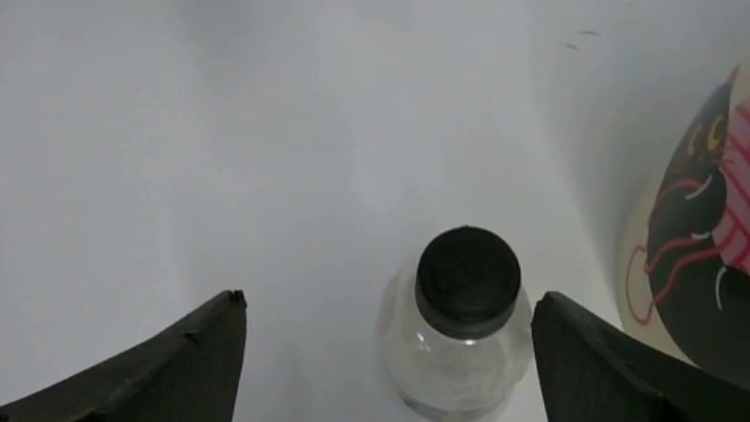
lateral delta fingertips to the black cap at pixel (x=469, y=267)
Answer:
Right: 22 millimeters
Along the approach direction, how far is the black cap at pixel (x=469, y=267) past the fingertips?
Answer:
About 23 millimeters
